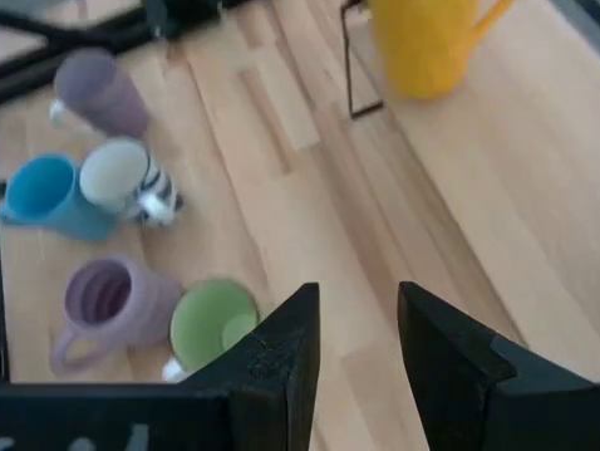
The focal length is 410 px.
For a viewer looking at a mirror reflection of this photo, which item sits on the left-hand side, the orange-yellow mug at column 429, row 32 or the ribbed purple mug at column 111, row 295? the orange-yellow mug
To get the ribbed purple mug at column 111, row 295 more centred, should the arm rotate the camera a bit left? yes
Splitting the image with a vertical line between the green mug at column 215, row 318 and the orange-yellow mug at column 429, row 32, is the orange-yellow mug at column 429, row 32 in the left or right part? right
